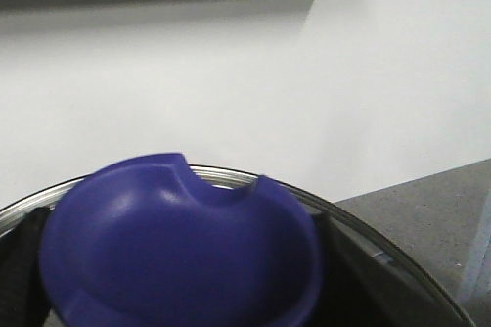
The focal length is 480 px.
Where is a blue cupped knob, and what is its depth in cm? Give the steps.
Location: (167, 265)
Endpoints: (40, 257), (320, 257)
Apparent span = 320 − 40 = 280 px
Real span ≈ 5.7 cm
Depth = focal length × real span / apparent span = 480 × 5.7 / 280 = 9.8 cm
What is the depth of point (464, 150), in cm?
71.4
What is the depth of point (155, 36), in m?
0.440
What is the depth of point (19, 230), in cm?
9.8
